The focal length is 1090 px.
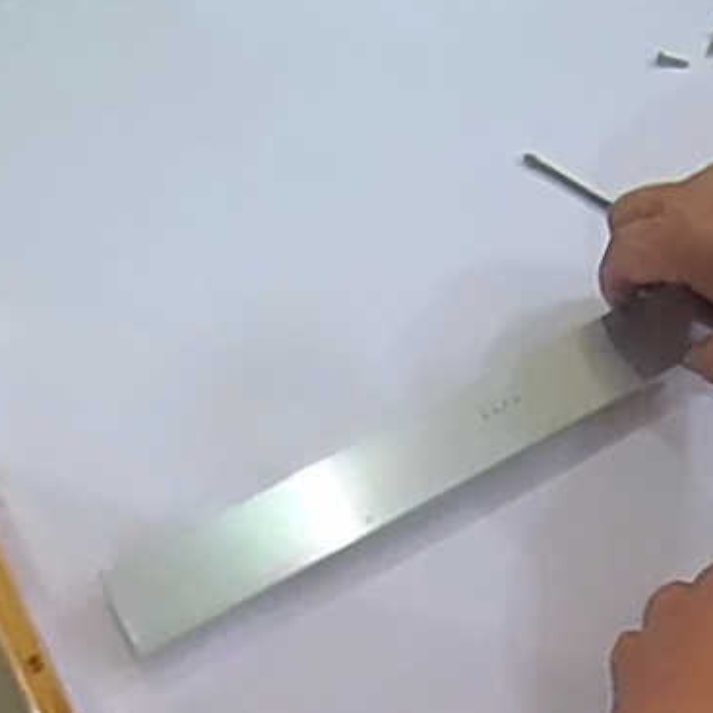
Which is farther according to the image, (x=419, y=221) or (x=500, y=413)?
(x=419, y=221)

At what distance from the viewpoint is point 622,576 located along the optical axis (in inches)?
20.03

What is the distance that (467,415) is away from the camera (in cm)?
52.1

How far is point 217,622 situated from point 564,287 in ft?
0.807

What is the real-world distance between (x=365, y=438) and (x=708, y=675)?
0.697 feet

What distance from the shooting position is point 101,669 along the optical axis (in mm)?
476

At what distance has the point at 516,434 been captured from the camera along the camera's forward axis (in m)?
0.513

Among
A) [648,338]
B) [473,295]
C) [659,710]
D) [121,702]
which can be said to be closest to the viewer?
[659,710]

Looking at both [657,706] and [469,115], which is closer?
[657,706]

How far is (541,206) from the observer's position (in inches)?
23.47

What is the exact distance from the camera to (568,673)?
1.602ft

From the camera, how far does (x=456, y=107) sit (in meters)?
0.627

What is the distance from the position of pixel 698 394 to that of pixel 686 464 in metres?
0.037

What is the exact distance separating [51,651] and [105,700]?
0.106 feet

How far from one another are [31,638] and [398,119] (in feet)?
1.119

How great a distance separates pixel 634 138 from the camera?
61.8cm

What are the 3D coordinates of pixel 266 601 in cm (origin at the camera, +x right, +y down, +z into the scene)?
(-4.1, 11.3, 49.7)

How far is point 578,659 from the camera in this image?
0.491m

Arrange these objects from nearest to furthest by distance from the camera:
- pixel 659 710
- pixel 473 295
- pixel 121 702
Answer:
pixel 659 710, pixel 121 702, pixel 473 295

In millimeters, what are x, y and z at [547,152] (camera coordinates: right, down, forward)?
(104, -110, 605)

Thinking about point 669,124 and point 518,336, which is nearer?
point 518,336

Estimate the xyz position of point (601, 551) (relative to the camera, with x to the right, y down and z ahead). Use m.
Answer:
(0.118, 0.094, 0.516)

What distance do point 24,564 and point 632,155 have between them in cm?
38.4
